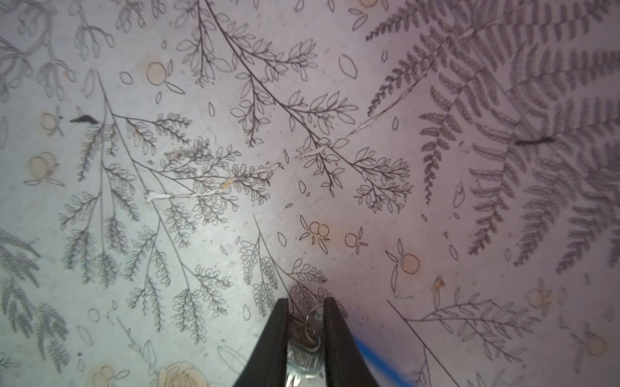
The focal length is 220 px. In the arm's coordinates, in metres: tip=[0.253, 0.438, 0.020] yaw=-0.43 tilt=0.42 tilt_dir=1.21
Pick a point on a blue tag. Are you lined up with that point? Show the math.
Blue tag: pixel (304, 355)
Where the gripper would land: (304, 306)
Offset right in the picture ≈ 0.000 m
Offset up in the picture ≈ -0.021 m
Picture right, in the arm's axes = (cos(yaw), sin(yaw)) = (cos(-0.43), sin(-0.43)) = (0.909, -0.417)
Picture up, in the arm's axes = (-sin(yaw), cos(yaw)) = (0.417, 0.909)
Move = offset right * picture right + offset up * picture up = 0.000 * (0.909, -0.417) + (-0.021) * (0.417, 0.909) = (-0.009, -0.019) m
Target = tip + move = (0.253, 0.438) + (-0.009, -0.019) = (0.244, 0.419) m
Length of the move = sqrt((-0.009)^2 + (-0.019)^2) = 0.021 m
Lined up (within 0.02 m)? 0.021 >= 0.02, so no
